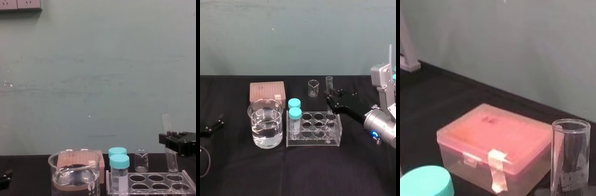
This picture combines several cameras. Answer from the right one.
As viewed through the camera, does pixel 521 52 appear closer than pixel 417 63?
No

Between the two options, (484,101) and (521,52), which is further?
(521,52)

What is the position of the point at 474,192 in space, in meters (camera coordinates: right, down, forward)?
(-0.025, 0.106, 0.396)

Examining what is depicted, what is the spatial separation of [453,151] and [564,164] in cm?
26.1

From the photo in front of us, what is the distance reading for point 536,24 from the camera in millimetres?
867

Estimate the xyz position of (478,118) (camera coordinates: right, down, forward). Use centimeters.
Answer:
(-2.3, 2.5, 42.9)

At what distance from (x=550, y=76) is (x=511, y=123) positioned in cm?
51.6

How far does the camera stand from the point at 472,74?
1.153 metres

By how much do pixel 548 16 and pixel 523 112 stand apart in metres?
0.377

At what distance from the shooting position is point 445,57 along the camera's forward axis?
122.5 cm

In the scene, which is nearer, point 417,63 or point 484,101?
point 484,101

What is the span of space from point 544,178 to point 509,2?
611 millimetres

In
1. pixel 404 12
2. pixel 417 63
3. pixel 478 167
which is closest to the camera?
pixel 478 167

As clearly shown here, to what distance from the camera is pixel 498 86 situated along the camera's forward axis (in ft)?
3.540

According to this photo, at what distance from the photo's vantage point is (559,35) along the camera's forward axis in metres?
0.830

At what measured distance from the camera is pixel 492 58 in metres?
1.050

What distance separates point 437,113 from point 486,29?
509 millimetres

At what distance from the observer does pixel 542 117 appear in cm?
52.3

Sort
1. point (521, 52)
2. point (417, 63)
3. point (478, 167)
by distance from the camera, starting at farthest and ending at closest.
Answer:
point (521, 52), point (417, 63), point (478, 167)

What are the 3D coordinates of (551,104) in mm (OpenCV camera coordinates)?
(152, 19, 951)

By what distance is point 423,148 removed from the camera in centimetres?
48.3

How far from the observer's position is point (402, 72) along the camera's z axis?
731mm

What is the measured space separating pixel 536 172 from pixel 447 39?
866 mm
